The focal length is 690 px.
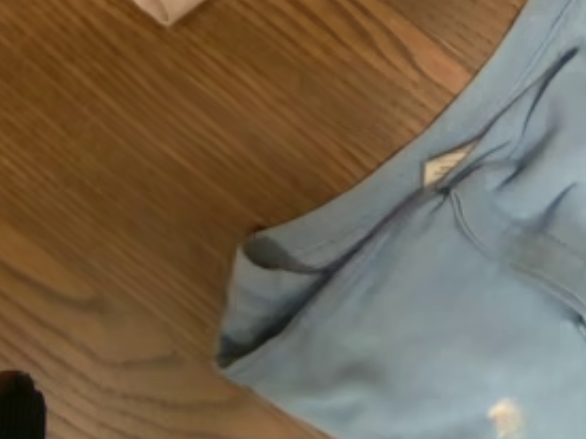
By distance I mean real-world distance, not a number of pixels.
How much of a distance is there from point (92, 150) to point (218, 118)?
0.05 metres

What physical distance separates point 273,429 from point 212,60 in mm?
151

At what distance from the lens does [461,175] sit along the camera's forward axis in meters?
0.27

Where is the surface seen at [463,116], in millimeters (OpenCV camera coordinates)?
(68, -41, 268)

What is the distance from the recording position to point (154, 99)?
0.924 feet

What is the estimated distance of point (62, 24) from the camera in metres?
0.28

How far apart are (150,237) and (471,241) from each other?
129 millimetres

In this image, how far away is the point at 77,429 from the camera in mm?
301

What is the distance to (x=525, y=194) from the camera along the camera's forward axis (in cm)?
26.3

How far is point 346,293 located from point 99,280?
10.0 centimetres

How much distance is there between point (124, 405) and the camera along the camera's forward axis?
11.71 inches

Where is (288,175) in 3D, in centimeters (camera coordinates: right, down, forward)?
(-0.1, -1.8, 27.9)

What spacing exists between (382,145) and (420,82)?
0.03 metres

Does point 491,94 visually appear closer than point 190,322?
Yes

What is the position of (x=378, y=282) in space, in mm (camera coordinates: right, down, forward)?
(34, 25, 276)

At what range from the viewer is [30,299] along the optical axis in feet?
0.97

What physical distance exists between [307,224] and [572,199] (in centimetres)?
10.5

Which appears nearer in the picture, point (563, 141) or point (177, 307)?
point (563, 141)

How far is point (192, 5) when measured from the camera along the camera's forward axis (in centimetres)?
25.2

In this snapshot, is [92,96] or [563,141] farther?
[92,96]

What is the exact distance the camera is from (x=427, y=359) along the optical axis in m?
0.28
